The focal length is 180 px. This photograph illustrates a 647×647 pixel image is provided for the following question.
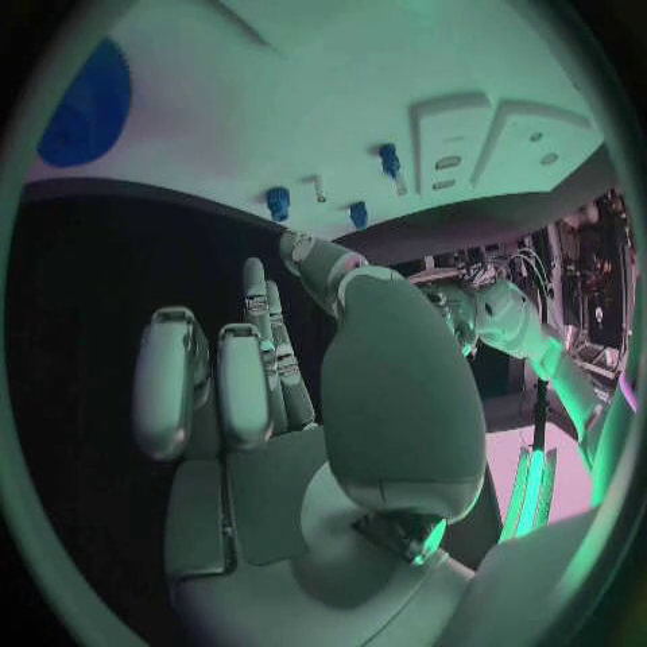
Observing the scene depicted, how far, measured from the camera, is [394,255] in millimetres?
485

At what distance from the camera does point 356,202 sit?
7.55 inches

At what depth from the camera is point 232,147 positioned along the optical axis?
90 millimetres

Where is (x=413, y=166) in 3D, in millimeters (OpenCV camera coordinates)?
(86, -114, 129)

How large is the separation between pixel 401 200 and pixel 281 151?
0.513 ft

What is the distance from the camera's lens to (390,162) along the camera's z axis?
0.11 m

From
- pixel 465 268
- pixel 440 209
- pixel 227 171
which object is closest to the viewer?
pixel 227 171

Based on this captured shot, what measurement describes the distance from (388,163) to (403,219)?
158 millimetres

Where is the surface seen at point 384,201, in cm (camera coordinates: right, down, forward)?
(8.0, -11.8, 19.3)

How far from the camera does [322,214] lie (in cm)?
21.1

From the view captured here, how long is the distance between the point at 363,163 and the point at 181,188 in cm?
15.0

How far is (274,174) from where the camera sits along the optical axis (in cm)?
12.6

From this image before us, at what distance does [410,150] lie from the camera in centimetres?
10.9

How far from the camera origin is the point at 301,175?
135 mm

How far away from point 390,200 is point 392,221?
7.2 cm

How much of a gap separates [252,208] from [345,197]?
9.9cm

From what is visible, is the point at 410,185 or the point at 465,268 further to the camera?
the point at 465,268

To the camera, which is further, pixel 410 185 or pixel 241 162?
pixel 410 185

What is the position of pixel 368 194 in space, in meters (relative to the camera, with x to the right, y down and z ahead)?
(0.055, -0.114, 0.178)

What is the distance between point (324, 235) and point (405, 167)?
0.525ft

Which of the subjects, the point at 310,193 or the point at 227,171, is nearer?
the point at 227,171

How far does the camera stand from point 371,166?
0.433ft

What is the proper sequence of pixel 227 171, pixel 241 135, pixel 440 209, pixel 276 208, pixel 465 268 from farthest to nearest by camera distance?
pixel 465 268, pixel 440 209, pixel 276 208, pixel 227 171, pixel 241 135
